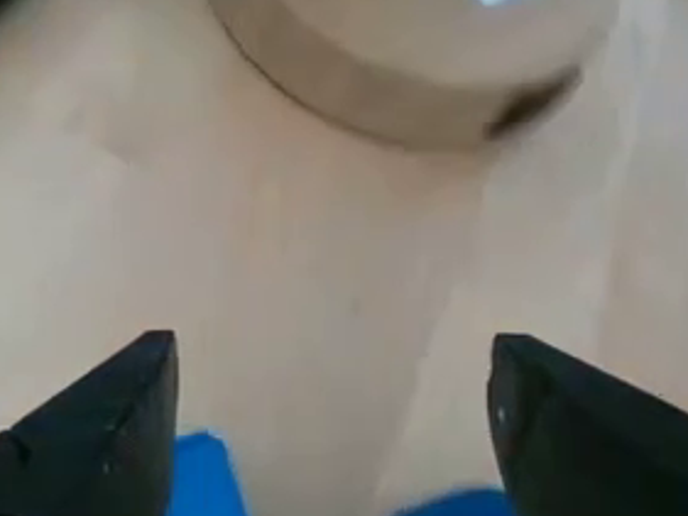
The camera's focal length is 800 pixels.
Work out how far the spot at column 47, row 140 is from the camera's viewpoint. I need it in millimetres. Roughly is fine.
Around 218 mm
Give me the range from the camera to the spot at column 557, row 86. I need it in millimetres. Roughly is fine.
Around 256 mm
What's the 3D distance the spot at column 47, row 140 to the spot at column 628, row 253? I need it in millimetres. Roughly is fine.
Around 185 mm
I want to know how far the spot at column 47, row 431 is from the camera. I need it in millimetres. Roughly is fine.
Around 74 mm
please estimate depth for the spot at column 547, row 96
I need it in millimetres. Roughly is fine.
Around 259 mm
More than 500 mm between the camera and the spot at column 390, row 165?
No
